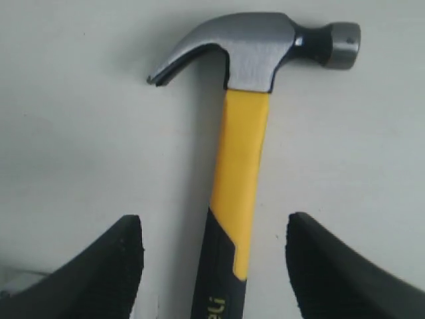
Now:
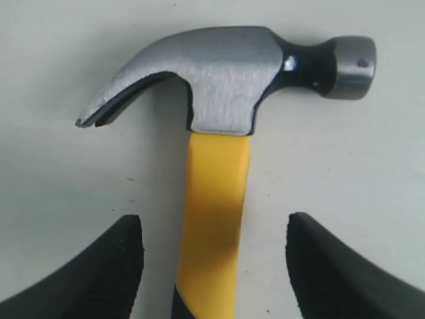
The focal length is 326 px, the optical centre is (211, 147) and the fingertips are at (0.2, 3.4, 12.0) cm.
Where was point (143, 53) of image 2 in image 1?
[198, 29]
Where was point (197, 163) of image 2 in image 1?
[230, 112]
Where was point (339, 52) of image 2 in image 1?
[334, 32]
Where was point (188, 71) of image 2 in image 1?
[227, 43]
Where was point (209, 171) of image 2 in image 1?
[239, 116]
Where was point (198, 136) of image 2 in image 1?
[232, 92]
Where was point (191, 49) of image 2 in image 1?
[230, 27]
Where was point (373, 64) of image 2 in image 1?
[358, 41]
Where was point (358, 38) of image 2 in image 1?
[348, 23]
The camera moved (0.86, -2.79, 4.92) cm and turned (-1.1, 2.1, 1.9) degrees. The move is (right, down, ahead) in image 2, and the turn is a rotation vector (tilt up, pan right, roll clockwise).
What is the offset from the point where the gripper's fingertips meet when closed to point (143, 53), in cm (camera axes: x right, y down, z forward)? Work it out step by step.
In image 1: (198, 29)
Lens distortion: small
Without the rotation = (198, 29) rotated by (1.1, -2.1, -1.9) degrees = (182, 22)
Disparity in x = 182 − 143 = 39 px
Pixels from centre = 182 − 211 = -29 px
Depth = (focal length × move right − pixels from centre × move ahead) / disparity = (326 × 0.86 − (-29) × 4.92) / 39 = (280.36 − (-142.68)) / 39 = 423.04 / 39 = 10.8 cm
Right of the camera = (x − centre x) × depth / focal length = (143 − 211) × 10.8 / 326 = -2.3 cm
Down from the camera = (y − centre y) × depth / focal length = (53 − 147) × 10.8 / 326 = -3.1 cm
Offset = (right, down, depth) − fingertips = (-2.3, -3.1, 10.8) − (0.2, 3.4, 12.0) = (-2.5, -6.5, -1.2) cm
Would closing now pinch that exact spot? no
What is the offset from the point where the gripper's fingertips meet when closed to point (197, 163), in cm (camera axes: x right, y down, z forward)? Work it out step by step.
In image 1: (230, 112)
Lens distortion: small
Without the rotation = (230, 112) rotated by (1.1, -2.1, -1.9) degrees = (217, 105)
Disparity in y = 105 − 163 = -58 px
Pixels from centre = 105 − 147 = -42 px
Depth = (focal length × move down − pixels from centre × move ahead) / disparity = (326 × (-2.79) − (-42) × 4.92) / (-58) = (-909.54 − (-206.64)) / (-58) = -702.9 / (-58) = 12.1 cm
Right of the camera = (x − centre x) × depth / focal length = (197 − 211) × 12.1 / 326 = -0.5 cm
Down from the camera = (y − centre y) × depth / focal length = (163 − 147) × 12.1 / 326 = 0.6 cm
Offset = (right, down, depth) − fingertips = (-0.5, 0.6, 12.1) − (0.2, 3.4, 12.0) = (-0.7, -2.8, 0.1) cm
Would closing now pinch that exact spot? no
